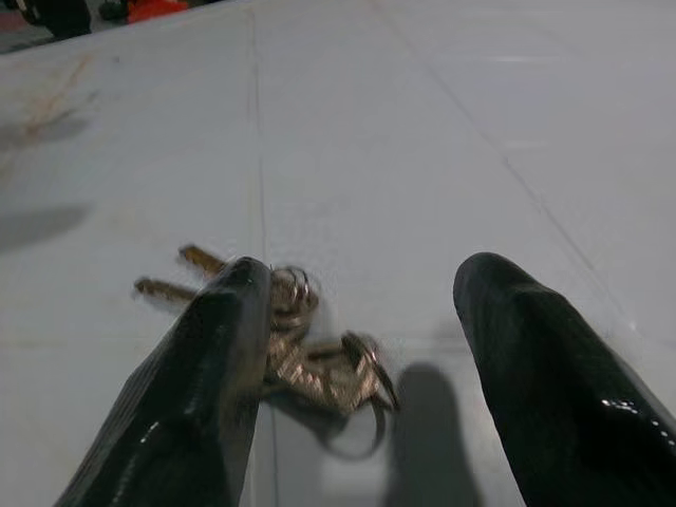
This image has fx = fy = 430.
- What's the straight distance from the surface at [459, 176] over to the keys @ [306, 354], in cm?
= 11.2
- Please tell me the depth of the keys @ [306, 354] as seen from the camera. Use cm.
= 11.7
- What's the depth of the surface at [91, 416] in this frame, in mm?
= 108
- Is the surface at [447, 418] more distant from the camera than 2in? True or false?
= True.
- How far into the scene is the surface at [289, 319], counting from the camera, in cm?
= 12.5
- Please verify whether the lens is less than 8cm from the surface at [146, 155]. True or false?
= False.
